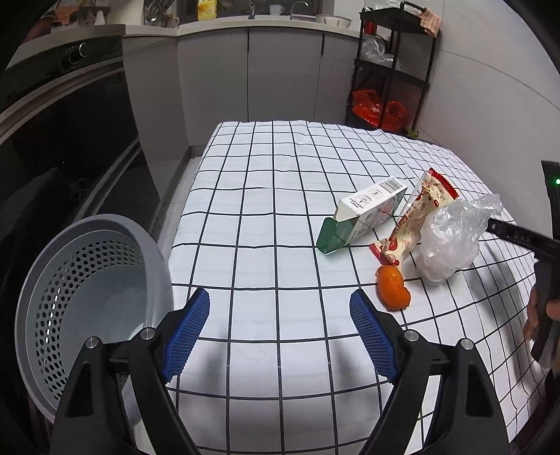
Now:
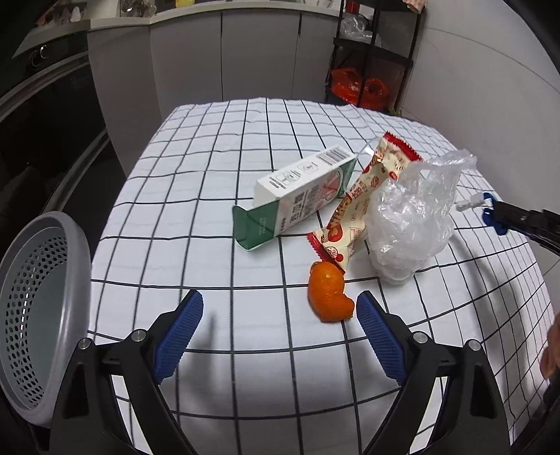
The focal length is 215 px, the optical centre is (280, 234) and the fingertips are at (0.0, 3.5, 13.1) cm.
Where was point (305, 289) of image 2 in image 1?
[374, 287]
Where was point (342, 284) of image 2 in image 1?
[402, 282]
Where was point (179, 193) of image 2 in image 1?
[252, 206]
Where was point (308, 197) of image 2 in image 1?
[374, 216]
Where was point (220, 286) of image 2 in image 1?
[310, 286]
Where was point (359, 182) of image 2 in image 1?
[413, 207]
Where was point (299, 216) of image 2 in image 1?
[363, 231]
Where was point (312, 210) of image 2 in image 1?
[371, 227]
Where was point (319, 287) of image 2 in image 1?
[388, 285]
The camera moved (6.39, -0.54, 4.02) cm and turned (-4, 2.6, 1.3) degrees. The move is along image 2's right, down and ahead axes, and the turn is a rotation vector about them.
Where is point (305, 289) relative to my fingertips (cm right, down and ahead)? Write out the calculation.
Same point in image 1: (374, 287)
Lens distortion: too large to triangulate
Depth by eye ≈ 15.6 cm
Right of the camera = (x - centre x) * depth / focal length = (305 - 280) * 15.6 / 215 = 1.8 cm
Down from the camera = (y - centre y) * depth / focal length = (289 - 234) * 15.6 / 215 = 4.0 cm
Offset = (right, down, depth) - fingertips = (1.8, 4.0, 15.6) - (0.0, 3.5, 13.1) = (1.8, 0.5, 2.5) cm
Between the fingers? no
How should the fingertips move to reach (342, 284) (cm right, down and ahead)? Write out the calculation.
Same point in image 1: (402, 282)
Lens distortion: too large to triangulate
Depth by eye ≈ 13.9 cm
Right of the camera ≈ 4.2 cm
Down from the camera ≈ 3.4 cm
Offset = (right, down, depth) - fingertips = (4.2, 3.4, 13.9) - (0.0, 3.5, 13.1) = (4.2, -0.1, 0.8) cm
Between the fingers? maybe
